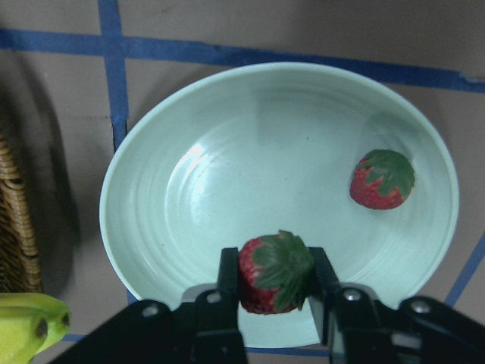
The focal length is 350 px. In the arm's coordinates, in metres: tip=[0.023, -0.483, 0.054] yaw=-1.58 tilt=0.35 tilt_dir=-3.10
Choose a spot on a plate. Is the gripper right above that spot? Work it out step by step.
Plate: pixel (250, 153)
Where the gripper would land: (274, 267)
Gap right in the image: about -0.010 m
Gap up in the image: about 0.027 m
Image right, in the arm's axes = (cos(yaw), sin(yaw)) = (cos(-1.58), sin(-1.58)) = (-0.009, -1.000)
Image up, in the arm's axes = (-sin(yaw), cos(yaw)) = (1.000, -0.009)
Move = gap right * image right + gap up * image up = -0.010 * (-0.009, -1.000) + 0.027 * (1.000, -0.009) = (0.027, 0.010) m
Goal = tip + move = (0.023, -0.483) + (0.027, 0.010) = (0.050, -0.473) m
Distance to move = sqrt(0.027^2 + 0.010^2) = 0.029 m
Lined up (within 0.02 m)? 0.029 >= 0.02, so no
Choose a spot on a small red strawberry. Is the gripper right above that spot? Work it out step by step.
Small red strawberry: pixel (383, 182)
Where the gripper would land: (274, 267)
Gap right in the image: about 0.056 m
Gap up in the image: about 0.022 m
Image right, in the arm's axes = (cos(yaw), sin(yaw)) = (cos(-1.58), sin(-1.58)) = (-0.009, -1.000)
Image up, in the arm's axes = (-sin(yaw), cos(yaw)) = (1.000, -0.009)
Move = gap right * image right + gap up * image up = 0.056 * (-0.009, -1.000) + 0.022 * (1.000, -0.009) = (0.021, -0.056) m
Goal = tip + move = (0.023, -0.483) + (0.021, -0.056) = (0.044, -0.539) m
Distance to move = sqrt(0.021^2 + (-0.056)^2) = 0.060 m
Lined up (within 0.02 m)? 0.060 >= 0.02, so no
